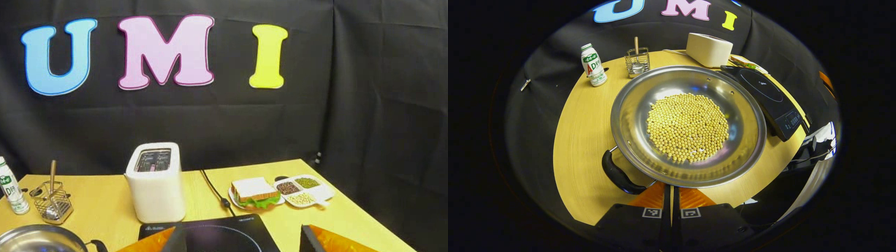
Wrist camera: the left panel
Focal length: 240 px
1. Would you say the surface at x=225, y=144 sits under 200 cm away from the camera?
yes
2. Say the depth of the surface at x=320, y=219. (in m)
0.508 m
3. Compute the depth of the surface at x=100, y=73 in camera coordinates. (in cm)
77.9 cm
